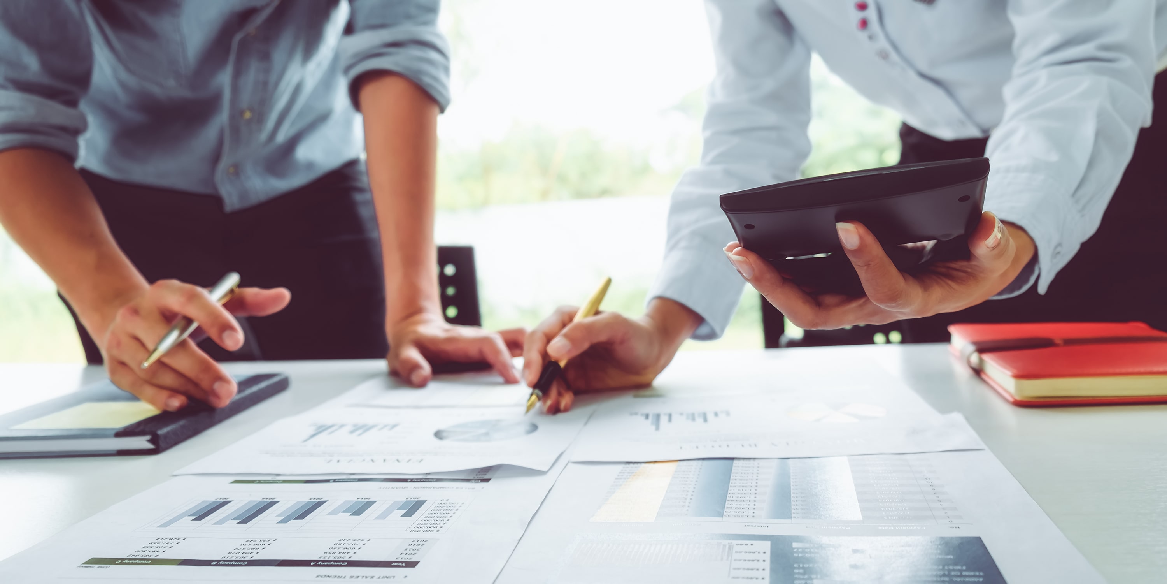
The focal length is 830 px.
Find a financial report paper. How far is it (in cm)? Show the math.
Location: (399, 443)
Opposite edges: (179, 471), (578, 432)
Size in the image = √((578 − 179)² + (471 − 432)²) = 401 px
True size ≈ 26.1 cm
Distance from the camera = focal length × true size ÷ size in the image = 830 × 26.1 ÷ 401 = 54.0 cm
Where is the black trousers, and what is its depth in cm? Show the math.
Location: (265, 255)
Opposite edges: (102, 210), (384, 292)
Size in the image = √((384 − 102)² + (292 − 210)²) = 294 px
True size ≈ 33.5 cm
Distance from the camera = focal length × true size ÷ size in the image = 830 × 33.5 ÷ 294 = 94.6 cm
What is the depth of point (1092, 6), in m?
0.616
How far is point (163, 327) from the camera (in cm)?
61.6
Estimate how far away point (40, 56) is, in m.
0.749
